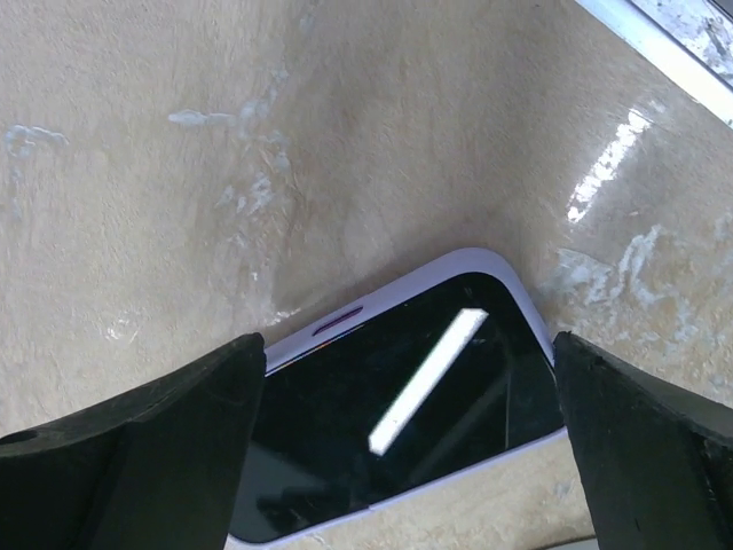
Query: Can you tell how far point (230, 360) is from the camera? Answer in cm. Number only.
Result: 12.0
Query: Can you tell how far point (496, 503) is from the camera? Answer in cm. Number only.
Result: 19.6
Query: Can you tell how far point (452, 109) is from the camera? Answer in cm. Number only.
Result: 12.9
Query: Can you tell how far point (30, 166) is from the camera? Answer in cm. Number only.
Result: 15.2
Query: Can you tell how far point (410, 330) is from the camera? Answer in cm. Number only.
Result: 15.2
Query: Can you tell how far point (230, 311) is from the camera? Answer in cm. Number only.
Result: 16.7
